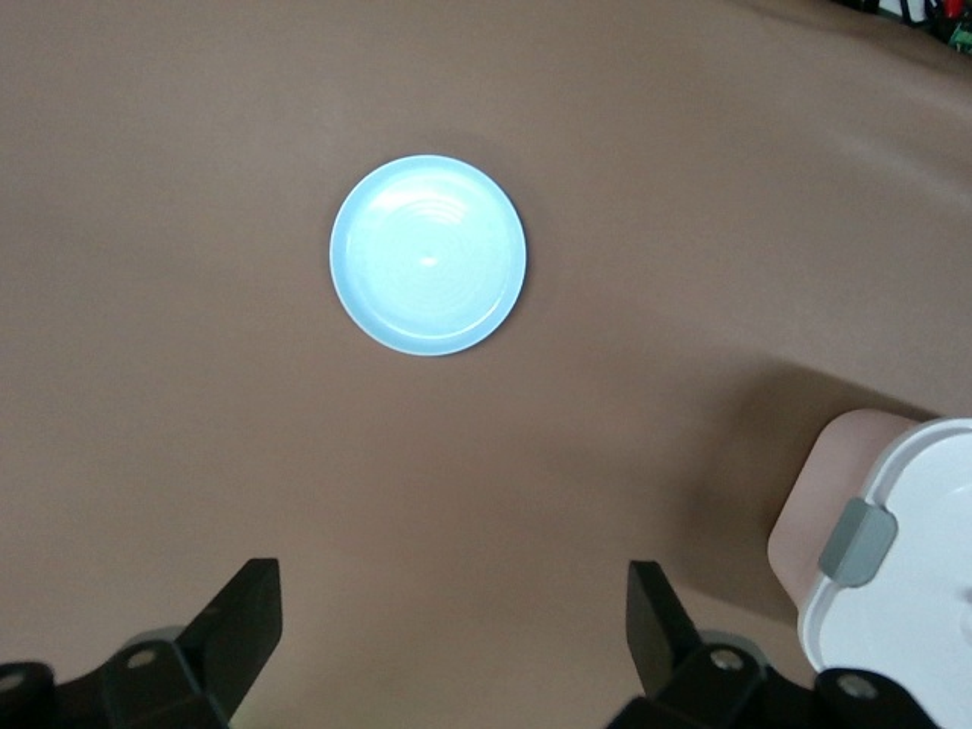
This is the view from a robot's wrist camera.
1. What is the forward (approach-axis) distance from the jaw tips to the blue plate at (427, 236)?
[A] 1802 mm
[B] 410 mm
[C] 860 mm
B
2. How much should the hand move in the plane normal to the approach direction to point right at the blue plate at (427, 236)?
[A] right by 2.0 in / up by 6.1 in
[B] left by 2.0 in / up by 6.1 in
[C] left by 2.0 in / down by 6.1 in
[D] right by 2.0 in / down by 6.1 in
B
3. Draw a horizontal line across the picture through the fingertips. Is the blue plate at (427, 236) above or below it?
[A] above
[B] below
A
